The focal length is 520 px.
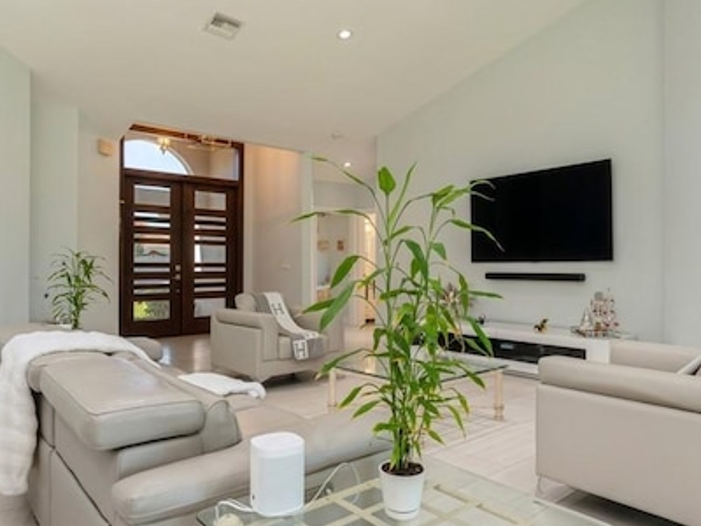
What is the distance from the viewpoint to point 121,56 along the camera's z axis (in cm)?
450

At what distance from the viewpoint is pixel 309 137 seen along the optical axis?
6.44 m

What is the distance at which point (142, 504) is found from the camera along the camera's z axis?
3.69ft

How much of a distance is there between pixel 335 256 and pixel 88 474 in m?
8.17

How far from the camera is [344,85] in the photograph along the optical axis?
17.6 ft

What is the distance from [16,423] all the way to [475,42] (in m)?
4.77

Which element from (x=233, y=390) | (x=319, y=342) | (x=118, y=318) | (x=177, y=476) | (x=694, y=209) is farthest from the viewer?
(x=118, y=318)

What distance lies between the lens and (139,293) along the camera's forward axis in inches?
303

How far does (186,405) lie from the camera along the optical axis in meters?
1.33

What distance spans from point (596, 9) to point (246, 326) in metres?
4.12

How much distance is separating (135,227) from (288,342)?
432 centimetres

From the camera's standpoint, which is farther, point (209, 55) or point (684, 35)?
point (209, 55)

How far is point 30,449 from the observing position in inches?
73.3

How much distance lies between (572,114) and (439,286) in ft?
13.7

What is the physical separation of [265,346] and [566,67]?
369 cm

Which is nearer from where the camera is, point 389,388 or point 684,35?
point 389,388

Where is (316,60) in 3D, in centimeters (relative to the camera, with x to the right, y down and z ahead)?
(-32, -190, 489)

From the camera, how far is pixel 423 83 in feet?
18.3

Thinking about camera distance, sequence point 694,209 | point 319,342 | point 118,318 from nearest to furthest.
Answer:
point 694,209
point 319,342
point 118,318

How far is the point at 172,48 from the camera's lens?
14.5ft

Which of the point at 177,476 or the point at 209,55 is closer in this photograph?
the point at 177,476

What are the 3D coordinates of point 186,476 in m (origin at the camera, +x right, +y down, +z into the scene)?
(-0.38, 0.50, 1.22)

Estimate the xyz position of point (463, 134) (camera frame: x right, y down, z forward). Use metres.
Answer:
(1.24, -1.40, 5.62)
